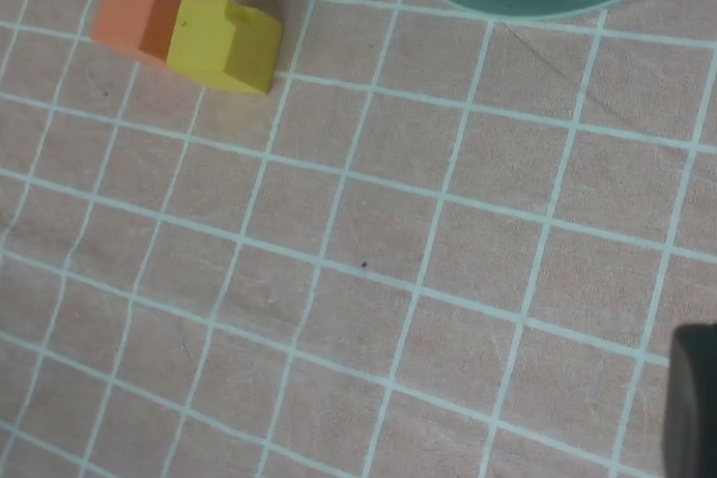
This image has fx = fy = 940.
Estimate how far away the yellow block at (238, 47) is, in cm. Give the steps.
Physical span ≈ 4.8 cm
Edges: (173, 32), (276, 57)
Span in the image = √((276 - 173)² + (57 - 32)²) = 106 px
Distance from the camera = focal length × physical span / span in the image = 940 × 4.8 / 106 = 42.6 cm
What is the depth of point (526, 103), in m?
0.388
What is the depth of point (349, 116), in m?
0.426
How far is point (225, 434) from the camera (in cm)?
41.7
